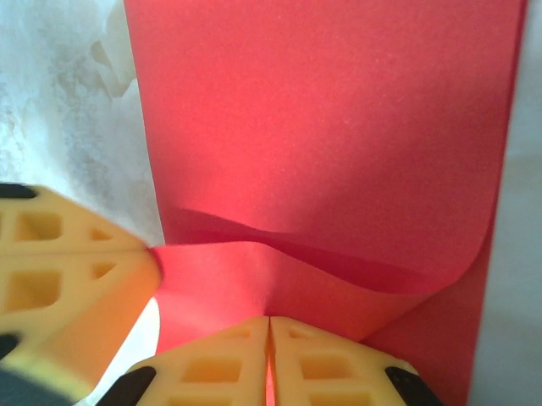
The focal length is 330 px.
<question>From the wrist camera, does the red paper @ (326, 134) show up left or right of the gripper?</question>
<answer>Right.</answer>
